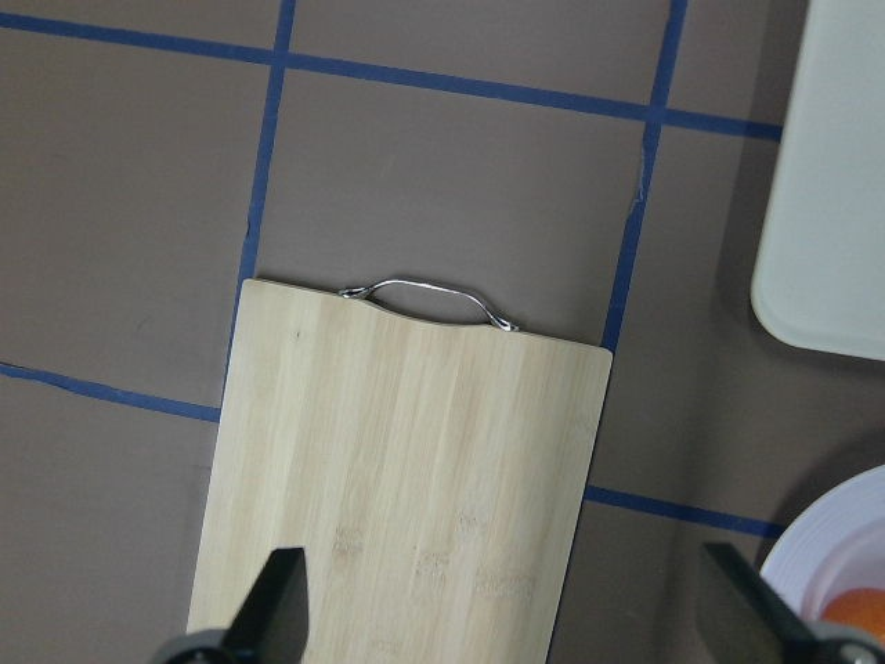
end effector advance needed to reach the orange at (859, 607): 19.1 centimeters.
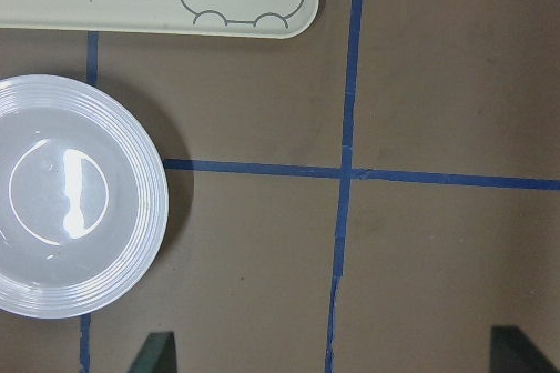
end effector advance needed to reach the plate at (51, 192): 32.8 centimeters.
